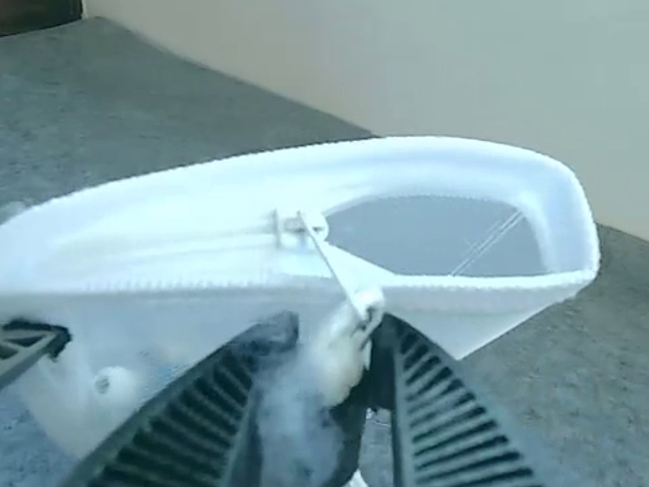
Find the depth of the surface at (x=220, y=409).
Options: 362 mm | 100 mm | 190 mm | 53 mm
100 mm
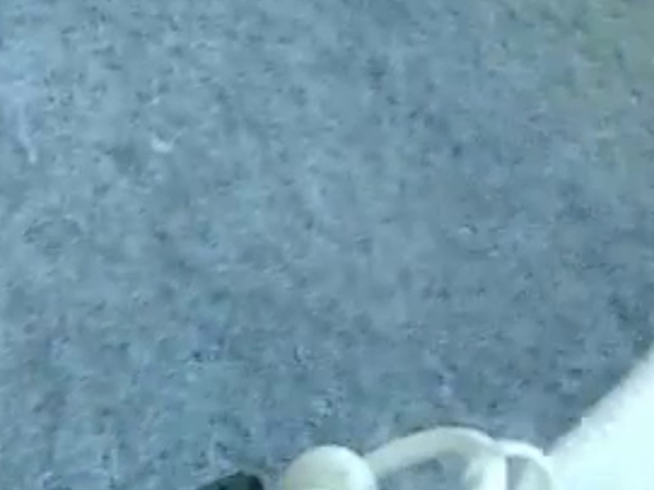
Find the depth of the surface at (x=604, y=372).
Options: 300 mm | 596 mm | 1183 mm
300 mm
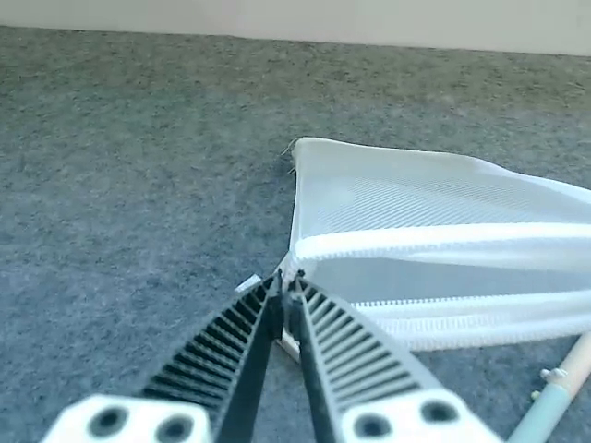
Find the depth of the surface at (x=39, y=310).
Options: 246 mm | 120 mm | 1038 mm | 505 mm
246 mm
